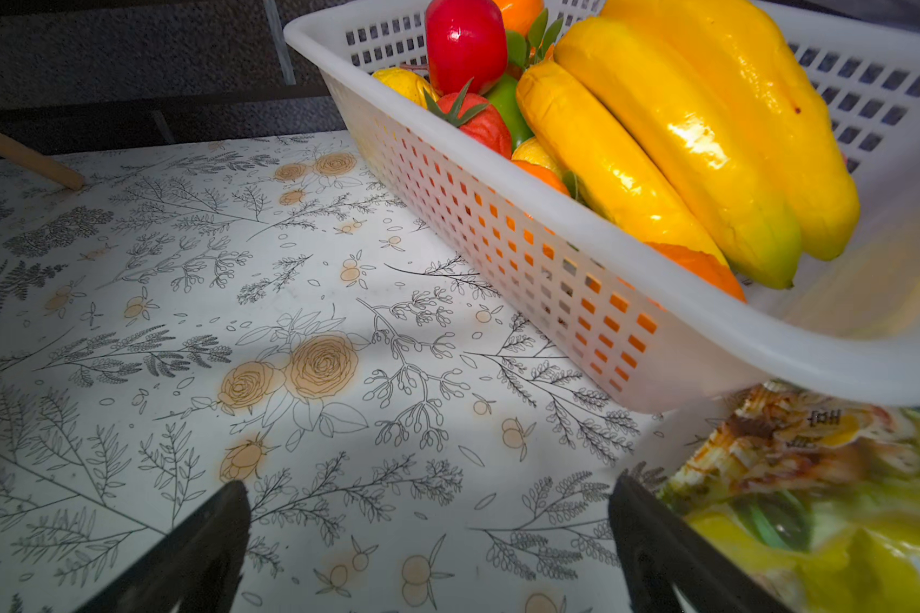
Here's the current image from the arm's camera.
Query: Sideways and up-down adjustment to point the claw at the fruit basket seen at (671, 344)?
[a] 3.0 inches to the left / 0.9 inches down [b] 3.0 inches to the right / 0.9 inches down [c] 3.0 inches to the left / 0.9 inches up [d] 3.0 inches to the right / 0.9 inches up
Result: d
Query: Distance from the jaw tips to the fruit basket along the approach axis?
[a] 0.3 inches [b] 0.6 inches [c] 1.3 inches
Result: c
